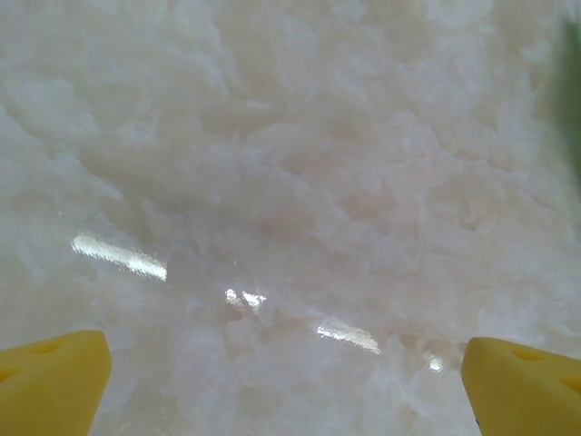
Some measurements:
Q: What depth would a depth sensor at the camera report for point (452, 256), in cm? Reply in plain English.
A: Somewhere near 20.5 centimetres.
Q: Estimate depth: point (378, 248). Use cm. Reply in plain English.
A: It's roughly 19.5 centimetres from the lens.
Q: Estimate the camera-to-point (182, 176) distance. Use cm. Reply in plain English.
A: Approximately 17.8 centimetres.
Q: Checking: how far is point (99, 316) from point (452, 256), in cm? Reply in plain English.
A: Close to 18.7 centimetres.
